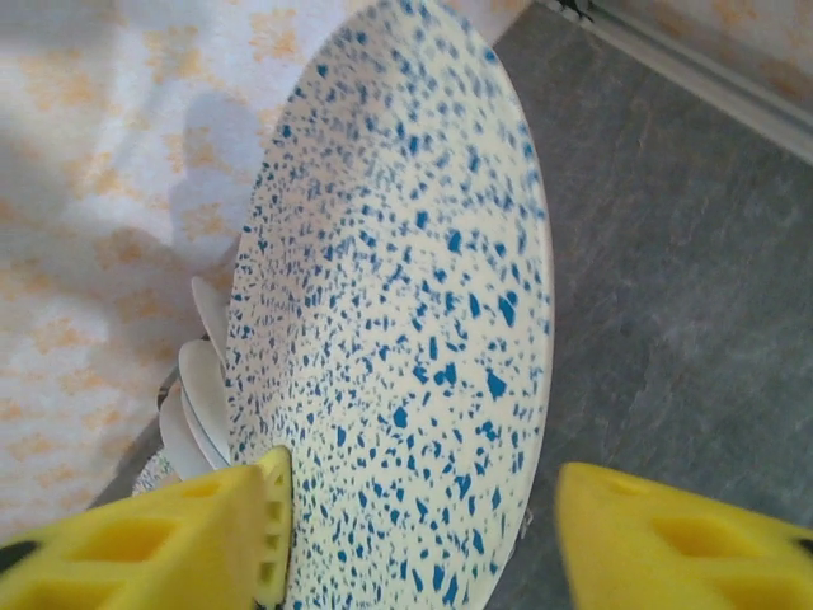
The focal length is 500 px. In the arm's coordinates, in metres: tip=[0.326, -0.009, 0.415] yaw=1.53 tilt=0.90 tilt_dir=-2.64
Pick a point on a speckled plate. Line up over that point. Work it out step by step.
Speckled plate: pixel (390, 350)
Going straight down, the gripper lands at: (488, 478)
Error right in the picture ≈ -0.044 m
Error up in the picture ≈ 0.039 m
Picture right, in the arm's axes = (cos(yaw), sin(yaw)) = (cos(1.53), sin(1.53)) = (0.041, 0.999)
Picture up, in the arm's axes = (-sin(yaw), cos(yaw)) = (-0.999, 0.041)
Move = error right * picture right + error up * picture up = -0.044 * (0.041, 0.999) + 0.039 * (-0.999, 0.041) = (-0.041, -0.042) m
Target = tip + move = (0.326, -0.009) + (-0.041, -0.042) = (0.285, -0.051) m
Length of the move = sqrt((-0.041)^2 + (-0.042)^2) = 0.059 m
Lined up to begin with (within 0.02 m)? 0.059 >= 0.02, so no
